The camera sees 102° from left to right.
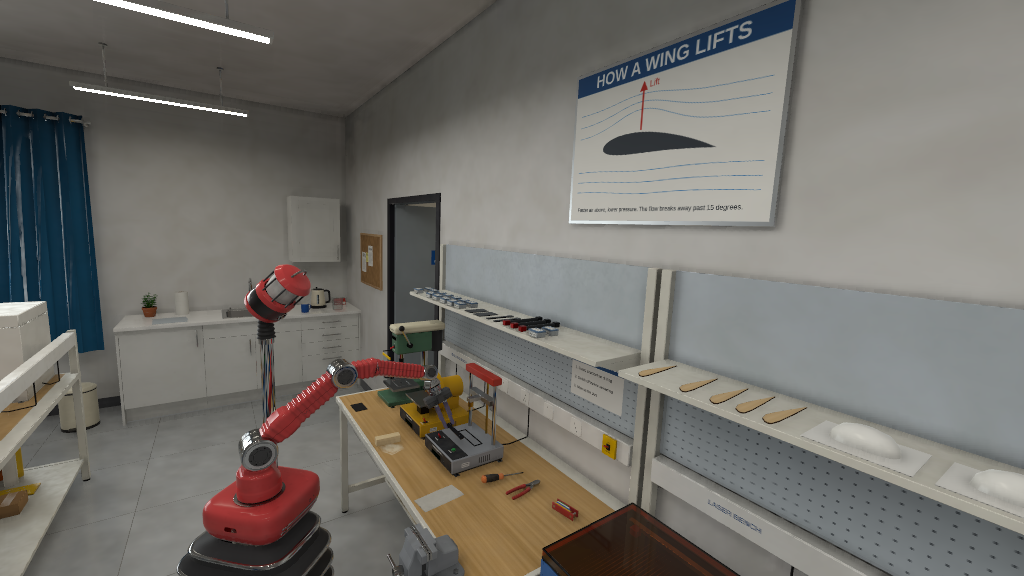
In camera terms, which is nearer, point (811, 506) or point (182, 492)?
point (811, 506)

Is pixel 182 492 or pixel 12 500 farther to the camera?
pixel 182 492

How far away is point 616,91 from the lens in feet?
5.432

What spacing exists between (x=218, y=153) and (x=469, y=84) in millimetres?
3331

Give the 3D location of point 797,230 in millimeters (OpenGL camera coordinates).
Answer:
(797, 161, -1177)

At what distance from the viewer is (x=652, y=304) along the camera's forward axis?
153.0cm

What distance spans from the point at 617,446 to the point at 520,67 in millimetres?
1881

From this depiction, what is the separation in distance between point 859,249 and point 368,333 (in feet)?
14.412

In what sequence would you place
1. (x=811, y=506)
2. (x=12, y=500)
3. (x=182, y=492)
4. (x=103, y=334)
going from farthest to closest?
(x=103, y=334) → (x=182, y=492) → (x=12, y=500) → (x=811, y=506)

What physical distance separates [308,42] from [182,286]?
2983 mm

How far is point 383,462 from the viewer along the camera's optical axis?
1.964 metres

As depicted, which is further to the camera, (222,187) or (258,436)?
(222,187)

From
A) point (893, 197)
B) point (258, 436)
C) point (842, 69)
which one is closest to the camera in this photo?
point (893, 197)

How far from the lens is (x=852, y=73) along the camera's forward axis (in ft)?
3.480

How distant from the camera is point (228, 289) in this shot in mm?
4616

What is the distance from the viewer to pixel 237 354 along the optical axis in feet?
13.928

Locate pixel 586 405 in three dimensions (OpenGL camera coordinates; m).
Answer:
(0.331, -0.521, -1.869)

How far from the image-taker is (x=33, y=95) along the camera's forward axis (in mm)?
3625

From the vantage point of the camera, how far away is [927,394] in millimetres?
961

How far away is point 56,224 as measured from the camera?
12.234 ft

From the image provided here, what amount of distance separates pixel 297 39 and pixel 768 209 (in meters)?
3.192

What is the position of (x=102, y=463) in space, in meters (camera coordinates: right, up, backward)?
(-3.137, -1.345, -3.228)

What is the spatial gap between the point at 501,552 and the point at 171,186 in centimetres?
478.1
